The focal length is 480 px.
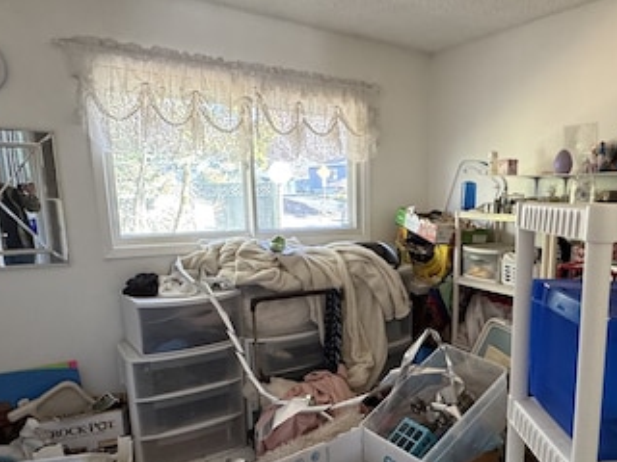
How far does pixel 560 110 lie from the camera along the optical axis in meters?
2.54

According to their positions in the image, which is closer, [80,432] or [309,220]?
[80,432]

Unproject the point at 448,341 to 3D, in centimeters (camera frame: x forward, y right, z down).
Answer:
(286, 89, 70)

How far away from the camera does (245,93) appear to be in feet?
9.64

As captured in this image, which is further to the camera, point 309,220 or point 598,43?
point 309,220

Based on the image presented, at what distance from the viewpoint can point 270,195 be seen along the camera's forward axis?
3.15 metres

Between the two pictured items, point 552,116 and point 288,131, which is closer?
point 552,116

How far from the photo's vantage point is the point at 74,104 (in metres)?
2.66

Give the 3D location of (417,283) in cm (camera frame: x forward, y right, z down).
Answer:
(296, 70, 34)

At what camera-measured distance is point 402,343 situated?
281 cm

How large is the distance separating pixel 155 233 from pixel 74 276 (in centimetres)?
44

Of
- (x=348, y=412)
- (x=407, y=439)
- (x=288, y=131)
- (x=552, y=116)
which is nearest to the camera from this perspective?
(x=407, y=439)

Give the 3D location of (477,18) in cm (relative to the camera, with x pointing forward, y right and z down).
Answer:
(275, 98, -119)

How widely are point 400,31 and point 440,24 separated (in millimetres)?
280

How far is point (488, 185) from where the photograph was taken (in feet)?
9.97

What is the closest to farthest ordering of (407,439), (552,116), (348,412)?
(407,439) < (348,412) < (552,116)

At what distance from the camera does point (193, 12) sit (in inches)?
112

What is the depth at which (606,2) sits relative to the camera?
2.29 m

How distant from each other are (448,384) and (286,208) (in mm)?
1668

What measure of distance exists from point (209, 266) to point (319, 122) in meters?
1.15

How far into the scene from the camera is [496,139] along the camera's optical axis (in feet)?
9.78

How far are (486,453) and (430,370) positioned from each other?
0.43 meters

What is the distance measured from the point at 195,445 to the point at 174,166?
1499 mm
